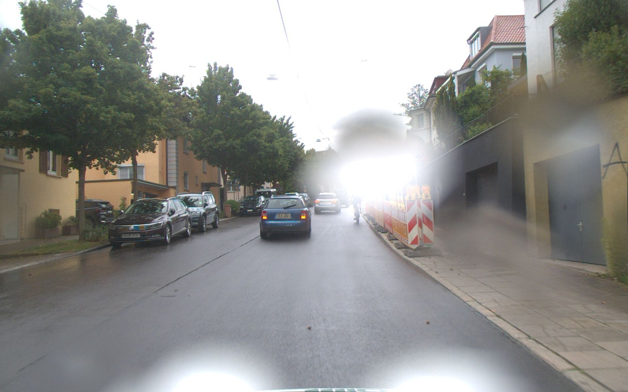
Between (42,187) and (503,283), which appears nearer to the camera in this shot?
(503,283)

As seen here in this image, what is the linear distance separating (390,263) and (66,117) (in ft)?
40.6

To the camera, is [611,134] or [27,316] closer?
[27,316]

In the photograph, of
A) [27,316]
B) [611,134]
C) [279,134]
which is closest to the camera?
[27,316]

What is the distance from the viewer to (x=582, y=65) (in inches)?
402

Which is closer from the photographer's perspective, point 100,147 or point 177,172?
point 100,147

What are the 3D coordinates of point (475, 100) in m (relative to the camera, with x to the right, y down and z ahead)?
(9.98, -5.66, 33.79)

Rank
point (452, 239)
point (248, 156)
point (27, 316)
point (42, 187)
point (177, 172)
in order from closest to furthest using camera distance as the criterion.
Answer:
1. point (27, 316)
2. point (452, 239)
3. point (42, 187)
4. point (177, 172)
5. point (248, 156)

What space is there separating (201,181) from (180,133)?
74.2 ft

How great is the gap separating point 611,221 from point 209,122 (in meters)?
32.1

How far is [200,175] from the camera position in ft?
147

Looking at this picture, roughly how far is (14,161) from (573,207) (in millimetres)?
20228

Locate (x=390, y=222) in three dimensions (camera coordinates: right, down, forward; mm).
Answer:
(2480, 989, 18475)

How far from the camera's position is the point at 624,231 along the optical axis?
28.5ft

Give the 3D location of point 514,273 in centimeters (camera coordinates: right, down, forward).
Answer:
(347, 138, 942)

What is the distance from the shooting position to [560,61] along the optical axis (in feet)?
39.6

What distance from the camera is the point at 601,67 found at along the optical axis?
30.5 feet

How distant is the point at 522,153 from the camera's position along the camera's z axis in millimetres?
12717

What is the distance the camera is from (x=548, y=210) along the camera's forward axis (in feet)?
39.8

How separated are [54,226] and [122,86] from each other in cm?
843

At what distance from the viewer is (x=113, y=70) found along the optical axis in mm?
17070

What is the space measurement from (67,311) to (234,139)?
1279 inches

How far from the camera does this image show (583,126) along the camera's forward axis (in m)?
10.0
